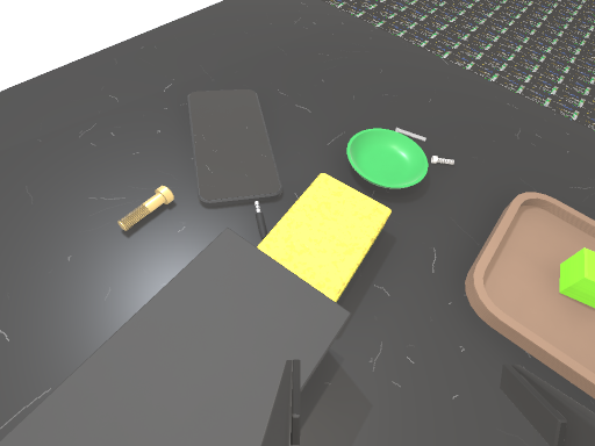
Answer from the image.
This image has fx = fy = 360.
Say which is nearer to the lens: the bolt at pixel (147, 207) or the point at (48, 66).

bolt at pixel (147, 207)

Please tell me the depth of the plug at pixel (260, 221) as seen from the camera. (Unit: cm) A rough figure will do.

31

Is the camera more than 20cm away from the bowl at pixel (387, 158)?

yes

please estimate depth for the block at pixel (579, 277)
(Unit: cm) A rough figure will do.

29

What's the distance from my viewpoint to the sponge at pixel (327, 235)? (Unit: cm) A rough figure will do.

28

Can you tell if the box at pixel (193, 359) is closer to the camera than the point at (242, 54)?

yes

